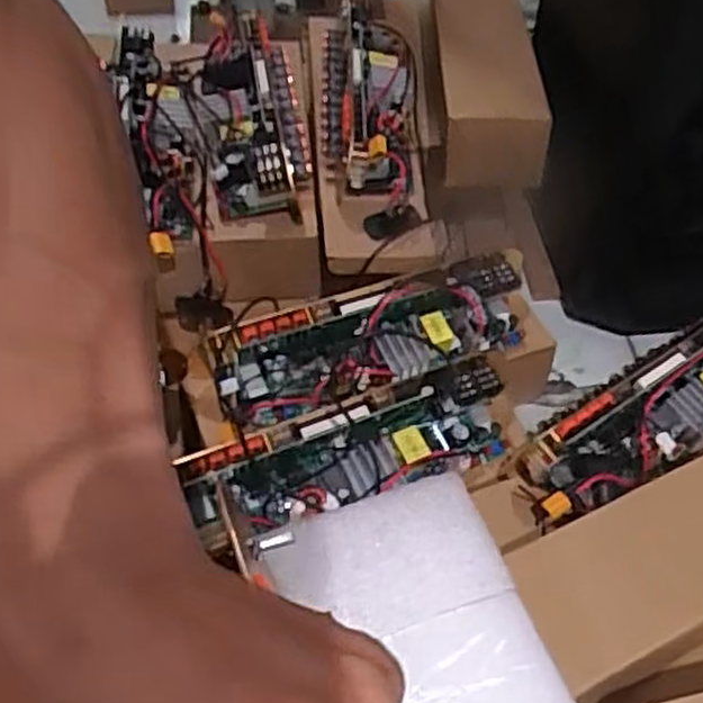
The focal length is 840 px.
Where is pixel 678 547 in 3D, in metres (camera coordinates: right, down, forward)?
(0.200, 0.120, 0.499)

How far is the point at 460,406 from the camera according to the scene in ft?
2.08

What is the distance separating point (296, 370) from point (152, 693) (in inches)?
20.93

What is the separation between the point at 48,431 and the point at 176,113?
1.956 feet

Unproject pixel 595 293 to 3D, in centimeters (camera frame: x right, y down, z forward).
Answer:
(24.9, -6.0, 84.1)

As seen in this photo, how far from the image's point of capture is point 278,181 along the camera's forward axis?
2.233ft

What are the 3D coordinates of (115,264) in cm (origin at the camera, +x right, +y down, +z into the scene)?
(-6.6, -2.4, 24.5)

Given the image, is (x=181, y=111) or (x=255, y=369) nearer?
(x=255, y=369)

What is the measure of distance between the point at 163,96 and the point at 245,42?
93mm

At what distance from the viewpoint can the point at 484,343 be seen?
0.68m

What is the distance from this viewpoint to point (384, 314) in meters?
0.68

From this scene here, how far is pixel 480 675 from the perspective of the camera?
29.7 centimetres

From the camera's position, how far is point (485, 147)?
74.8cm

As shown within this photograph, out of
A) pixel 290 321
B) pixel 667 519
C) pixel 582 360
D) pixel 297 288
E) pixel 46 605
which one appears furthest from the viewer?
pixel 582 360

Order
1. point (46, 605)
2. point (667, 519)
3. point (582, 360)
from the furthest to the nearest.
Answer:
point (582, 360)
point (667, 519)
point (46, 605)

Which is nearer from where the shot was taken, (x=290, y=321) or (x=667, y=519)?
(x=667, y=519)

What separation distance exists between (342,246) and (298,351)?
3.79 inches

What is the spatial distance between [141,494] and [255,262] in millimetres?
526

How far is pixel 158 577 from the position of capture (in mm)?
173

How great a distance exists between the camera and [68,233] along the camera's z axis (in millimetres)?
244

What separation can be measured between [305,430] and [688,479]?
0.26 meters

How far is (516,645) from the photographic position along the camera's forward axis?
0.30 meters

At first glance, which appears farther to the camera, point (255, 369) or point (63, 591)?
point (255, 369)
